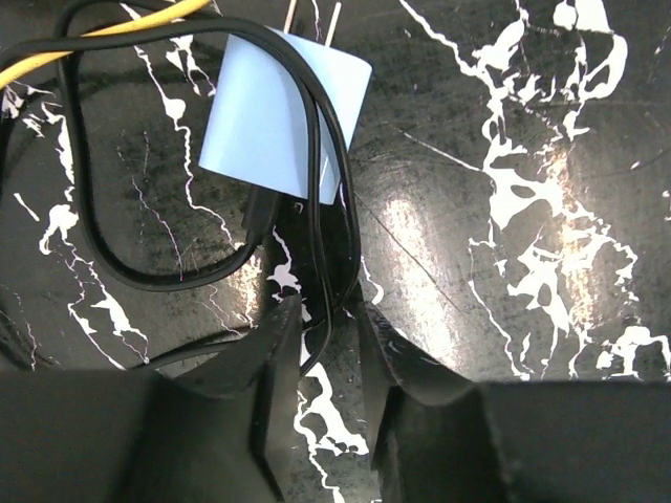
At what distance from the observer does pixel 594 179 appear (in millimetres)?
150

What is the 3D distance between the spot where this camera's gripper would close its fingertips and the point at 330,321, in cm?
1.0

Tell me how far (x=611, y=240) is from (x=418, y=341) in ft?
0.275

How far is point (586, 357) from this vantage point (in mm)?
168

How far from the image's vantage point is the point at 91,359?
15.8 centimetres

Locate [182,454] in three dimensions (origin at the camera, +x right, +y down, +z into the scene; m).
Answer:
(-0.014, 0.018, 0.037)

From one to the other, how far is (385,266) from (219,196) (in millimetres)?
66

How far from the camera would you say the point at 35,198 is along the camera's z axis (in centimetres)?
14.2

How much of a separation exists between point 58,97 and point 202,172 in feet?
0.172

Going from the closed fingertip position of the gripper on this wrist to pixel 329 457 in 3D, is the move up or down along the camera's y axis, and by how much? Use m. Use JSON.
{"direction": "down", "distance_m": 0.067}

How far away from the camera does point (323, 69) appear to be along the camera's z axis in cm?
11.0

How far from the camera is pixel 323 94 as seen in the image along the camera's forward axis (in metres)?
0.108

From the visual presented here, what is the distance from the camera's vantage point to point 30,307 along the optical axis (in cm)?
15.2

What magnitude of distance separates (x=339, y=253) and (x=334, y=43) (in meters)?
0.072

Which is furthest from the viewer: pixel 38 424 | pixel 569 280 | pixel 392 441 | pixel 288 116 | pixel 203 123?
pixel 569 280

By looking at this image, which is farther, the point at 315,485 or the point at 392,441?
the point at 315,485

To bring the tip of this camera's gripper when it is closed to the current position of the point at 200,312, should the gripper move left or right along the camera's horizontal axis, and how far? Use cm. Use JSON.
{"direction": "left", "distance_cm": 5.0}

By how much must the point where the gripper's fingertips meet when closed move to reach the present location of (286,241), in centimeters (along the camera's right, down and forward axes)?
(-1.6, -2.4, 0.1)

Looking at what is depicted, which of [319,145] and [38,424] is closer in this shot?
[38,424]

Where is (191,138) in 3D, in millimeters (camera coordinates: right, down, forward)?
(-50, -40, 140)

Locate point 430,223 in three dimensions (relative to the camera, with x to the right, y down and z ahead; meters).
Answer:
(0.035, -0.012, 0.151)

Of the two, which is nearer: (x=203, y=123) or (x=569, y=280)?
(x=203, y=123)

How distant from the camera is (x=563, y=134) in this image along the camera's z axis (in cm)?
14.6

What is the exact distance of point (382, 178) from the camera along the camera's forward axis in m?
0.147

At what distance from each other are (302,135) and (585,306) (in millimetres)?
131

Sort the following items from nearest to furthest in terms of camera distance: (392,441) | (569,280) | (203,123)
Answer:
(392,441), (203,123), (569,280)

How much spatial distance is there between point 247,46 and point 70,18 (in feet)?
0.219
